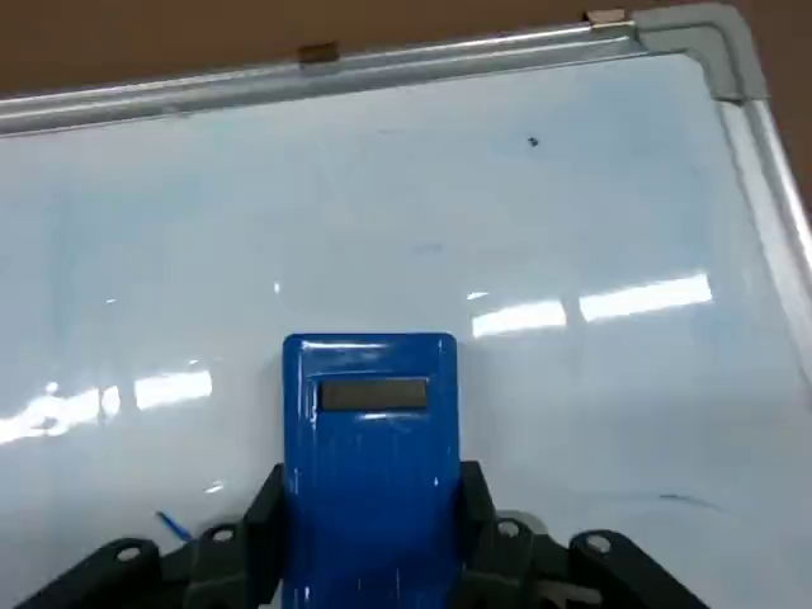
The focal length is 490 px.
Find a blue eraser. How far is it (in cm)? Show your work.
Pixel: (371, 399)
Endpoints: (286, 471), (458, 471)
Size in the image = 458 - 286 = 172 px
Actual size ≈ 4.5 cm
Distance = focal length * actual size / size in the image = 490 * 4.5 / 172 = 12.8 cm
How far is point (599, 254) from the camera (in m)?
0.178
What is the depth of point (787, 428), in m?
0.162
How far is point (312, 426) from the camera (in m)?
0.129
